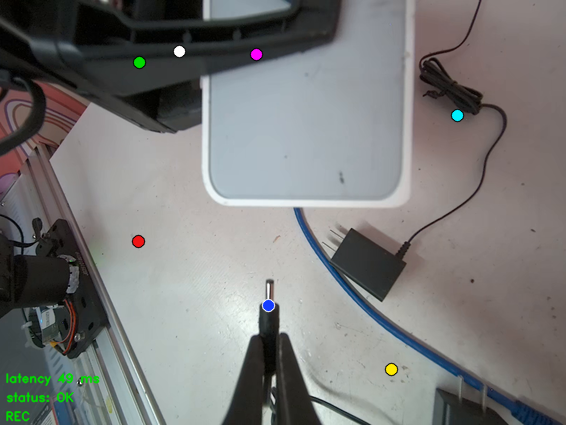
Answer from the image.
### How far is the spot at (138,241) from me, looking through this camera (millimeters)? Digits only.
312

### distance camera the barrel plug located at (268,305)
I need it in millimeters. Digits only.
96

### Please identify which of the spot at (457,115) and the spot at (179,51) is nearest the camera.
spot at (179,51)

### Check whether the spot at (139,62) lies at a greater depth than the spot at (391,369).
no

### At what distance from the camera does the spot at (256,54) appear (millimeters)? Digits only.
76

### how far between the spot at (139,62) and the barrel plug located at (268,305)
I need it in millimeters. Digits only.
90

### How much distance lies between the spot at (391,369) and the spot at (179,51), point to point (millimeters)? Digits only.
240

